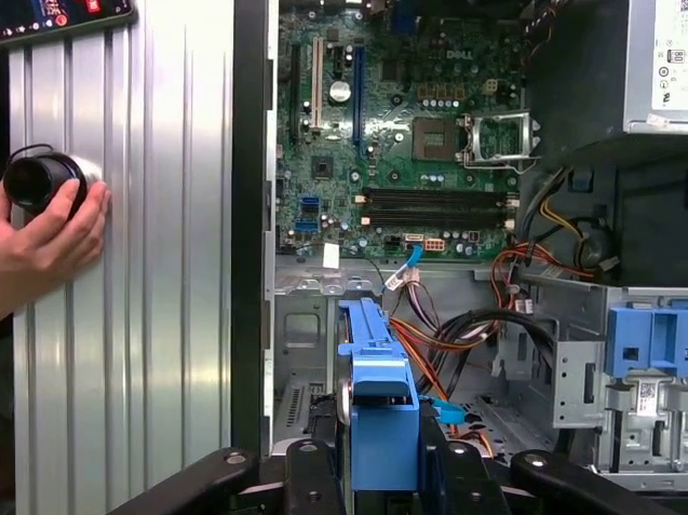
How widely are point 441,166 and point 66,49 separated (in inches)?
15.64

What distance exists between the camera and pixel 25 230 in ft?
1.221

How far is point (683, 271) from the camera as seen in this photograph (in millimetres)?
355

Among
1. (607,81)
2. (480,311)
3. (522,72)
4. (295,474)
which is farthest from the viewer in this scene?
(522,72)

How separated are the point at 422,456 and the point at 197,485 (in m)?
0.061

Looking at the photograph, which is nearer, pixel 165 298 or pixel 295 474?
pixel 295 474

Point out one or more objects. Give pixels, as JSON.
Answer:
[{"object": "cables", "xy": [430, 361]}]

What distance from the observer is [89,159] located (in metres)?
0.432

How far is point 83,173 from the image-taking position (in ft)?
1.390

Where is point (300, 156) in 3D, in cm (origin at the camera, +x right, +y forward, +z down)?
(-4.3, 42.4, -10.0)

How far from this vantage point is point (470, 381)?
17.89 inches

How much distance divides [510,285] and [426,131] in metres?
0.172

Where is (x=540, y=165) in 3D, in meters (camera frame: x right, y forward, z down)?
(0.194, 0.421, -0.091)

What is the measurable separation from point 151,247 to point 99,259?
0.055m

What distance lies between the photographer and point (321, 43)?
41.0 centimetres

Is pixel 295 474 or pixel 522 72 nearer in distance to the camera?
pixel 295 474

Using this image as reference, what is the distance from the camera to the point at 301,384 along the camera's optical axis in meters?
0.439

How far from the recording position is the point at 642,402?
29.3cm
